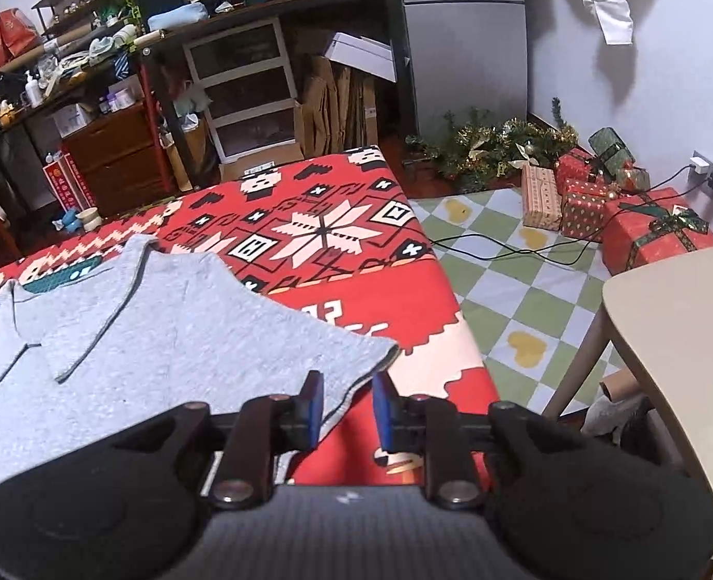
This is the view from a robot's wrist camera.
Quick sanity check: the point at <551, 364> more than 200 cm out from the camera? No.
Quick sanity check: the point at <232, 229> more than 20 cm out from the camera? Yes.
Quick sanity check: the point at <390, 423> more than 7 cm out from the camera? Yes.
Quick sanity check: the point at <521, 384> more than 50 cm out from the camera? Yes.
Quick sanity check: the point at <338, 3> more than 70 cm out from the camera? Yes.
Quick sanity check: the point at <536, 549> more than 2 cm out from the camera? Yes.
